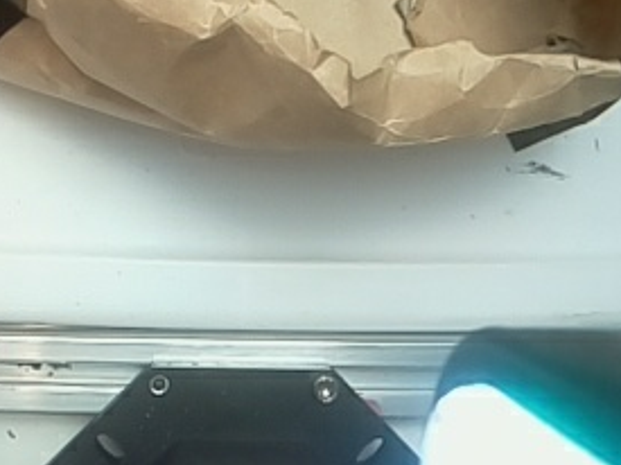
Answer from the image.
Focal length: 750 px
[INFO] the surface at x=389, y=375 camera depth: 12.9 in.
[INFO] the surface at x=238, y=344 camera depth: 12.4 in.
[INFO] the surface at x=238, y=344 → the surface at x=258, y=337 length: 0.4 in.
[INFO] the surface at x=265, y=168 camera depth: 12.0 in.
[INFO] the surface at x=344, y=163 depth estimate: 12.3 in.
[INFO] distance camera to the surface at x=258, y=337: 12.5 in.
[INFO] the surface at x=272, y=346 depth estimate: 12.5 in.
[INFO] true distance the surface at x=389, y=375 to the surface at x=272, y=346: 2.0 in.
